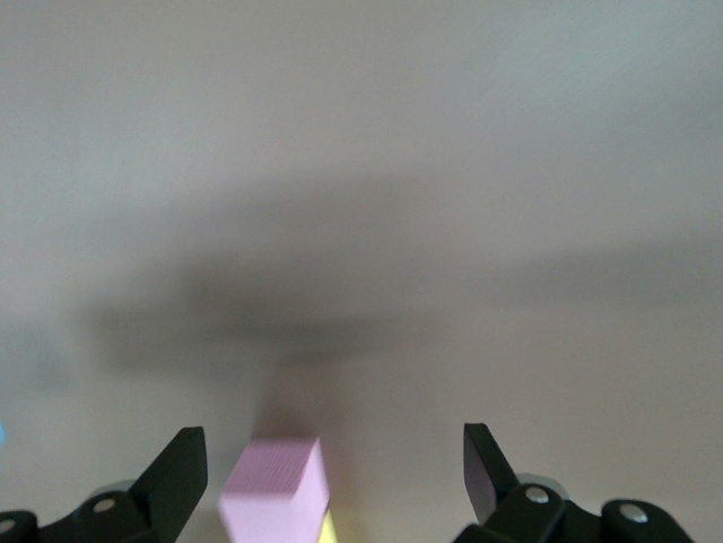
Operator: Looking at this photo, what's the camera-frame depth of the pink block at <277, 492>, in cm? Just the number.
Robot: 29.3
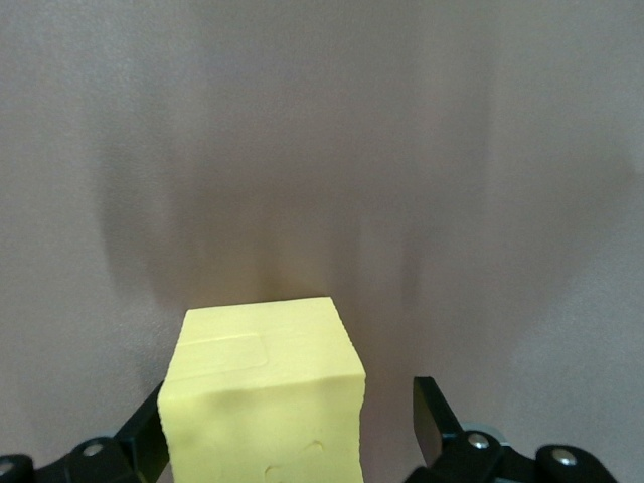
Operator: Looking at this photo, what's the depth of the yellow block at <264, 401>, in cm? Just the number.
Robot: 10.9
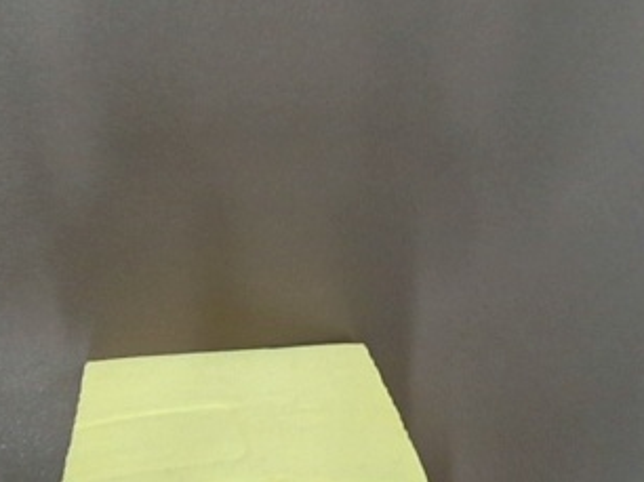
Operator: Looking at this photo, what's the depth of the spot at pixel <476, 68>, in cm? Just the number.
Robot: 17.2
